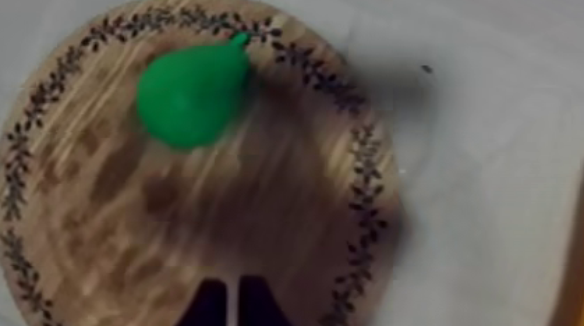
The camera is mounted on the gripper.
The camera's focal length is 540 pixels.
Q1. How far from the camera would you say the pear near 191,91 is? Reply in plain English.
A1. I'd say 33.2 cm.

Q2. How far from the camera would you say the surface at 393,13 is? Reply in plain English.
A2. I'd say 37.8 cm.

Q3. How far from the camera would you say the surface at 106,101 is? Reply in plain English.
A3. I'd say 38.8 cm.

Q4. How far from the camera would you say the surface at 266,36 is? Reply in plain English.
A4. I'd say 37.6 cm.

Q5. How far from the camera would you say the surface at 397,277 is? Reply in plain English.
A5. I'd say 36.3 cm.

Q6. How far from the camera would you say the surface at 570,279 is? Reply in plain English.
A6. I'd say 35.3 cm.

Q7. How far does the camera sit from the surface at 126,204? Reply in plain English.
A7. Approximately 38.2 cm.

